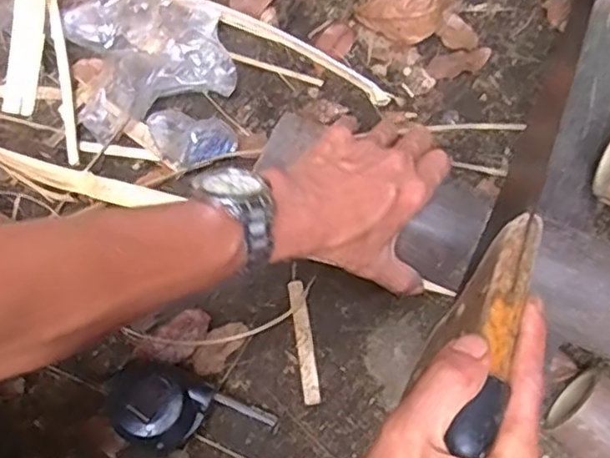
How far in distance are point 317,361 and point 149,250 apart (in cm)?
30.1

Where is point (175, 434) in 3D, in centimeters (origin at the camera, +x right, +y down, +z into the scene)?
(-10.4, 16.6, 53.0)

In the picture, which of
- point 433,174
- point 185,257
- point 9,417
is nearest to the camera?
point 185,257

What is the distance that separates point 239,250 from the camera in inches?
13.86

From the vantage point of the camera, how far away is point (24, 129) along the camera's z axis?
70.7cm

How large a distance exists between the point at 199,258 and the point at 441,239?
0.192 metres

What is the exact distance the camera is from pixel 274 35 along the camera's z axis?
30.18 inches

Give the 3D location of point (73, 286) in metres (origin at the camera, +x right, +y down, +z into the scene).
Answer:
(-0.103, 0.026, 0.290)

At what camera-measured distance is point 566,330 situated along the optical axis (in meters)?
0.465

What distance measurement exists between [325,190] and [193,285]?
0.359ft

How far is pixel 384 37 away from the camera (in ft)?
2.549

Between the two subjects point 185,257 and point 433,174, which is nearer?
point 185,257

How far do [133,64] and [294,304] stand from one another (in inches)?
12.57

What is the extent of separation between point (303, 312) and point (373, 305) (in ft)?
0.207

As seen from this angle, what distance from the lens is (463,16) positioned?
794mm

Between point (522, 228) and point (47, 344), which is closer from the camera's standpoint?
point (47, 344)

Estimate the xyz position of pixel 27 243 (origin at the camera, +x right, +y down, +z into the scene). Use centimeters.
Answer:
(-11.5, 0.6, 27.1)

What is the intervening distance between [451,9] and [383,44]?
0.303ft

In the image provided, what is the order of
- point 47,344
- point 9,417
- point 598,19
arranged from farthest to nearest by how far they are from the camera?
point 598,19
point 9,417
point 47,344

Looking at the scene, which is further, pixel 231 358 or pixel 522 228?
pixel 231 358

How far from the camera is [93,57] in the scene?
752 mm

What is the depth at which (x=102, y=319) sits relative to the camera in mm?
305

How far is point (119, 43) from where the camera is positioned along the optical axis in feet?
2.453
